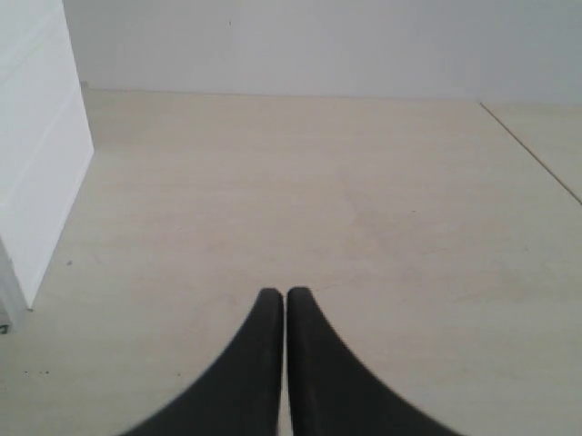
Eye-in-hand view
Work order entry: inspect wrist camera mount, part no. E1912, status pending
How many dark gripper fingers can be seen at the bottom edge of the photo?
Two fingers
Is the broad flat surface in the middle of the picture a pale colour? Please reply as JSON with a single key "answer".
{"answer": "yes"}
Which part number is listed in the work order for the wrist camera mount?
E1912
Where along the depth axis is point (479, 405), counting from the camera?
~25.2 centimetres.
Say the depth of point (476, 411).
~24.9 centimetres.
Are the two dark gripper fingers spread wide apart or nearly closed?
The gripper fingers are nearly closed, with only a thin gap between them.
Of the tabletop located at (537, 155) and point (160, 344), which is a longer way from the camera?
The tabletop located at (537, 155).
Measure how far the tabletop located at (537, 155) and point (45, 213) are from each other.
~50.1 centimetres.
